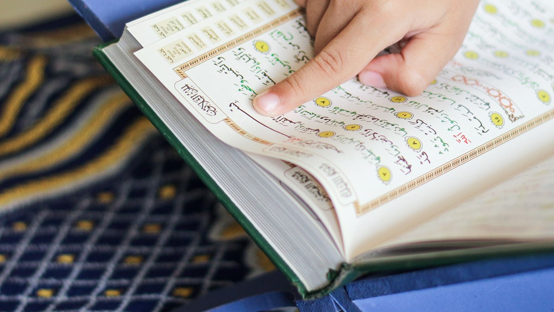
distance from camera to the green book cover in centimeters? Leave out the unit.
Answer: 45.1
